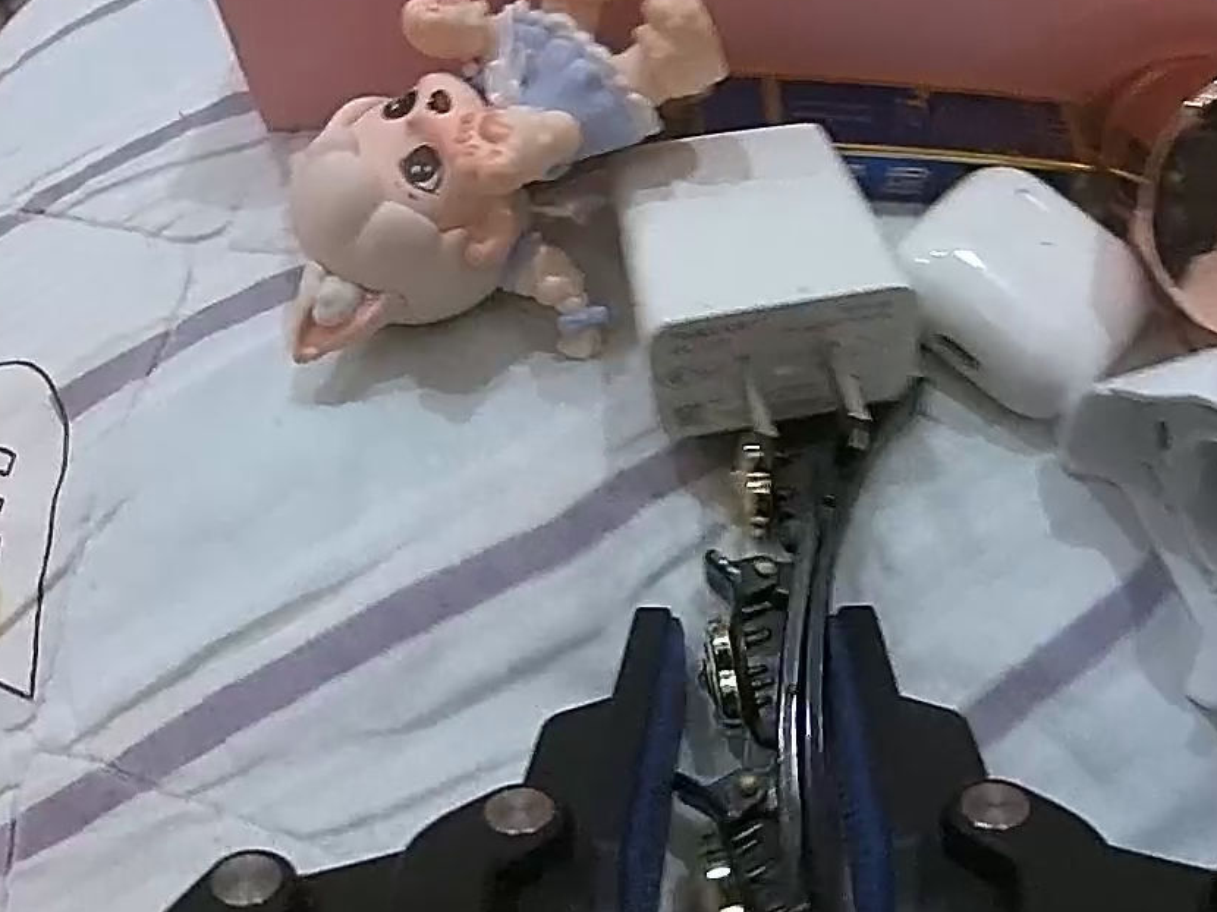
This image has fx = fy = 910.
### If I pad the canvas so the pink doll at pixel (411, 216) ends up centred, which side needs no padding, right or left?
right

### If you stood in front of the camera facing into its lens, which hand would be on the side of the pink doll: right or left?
right

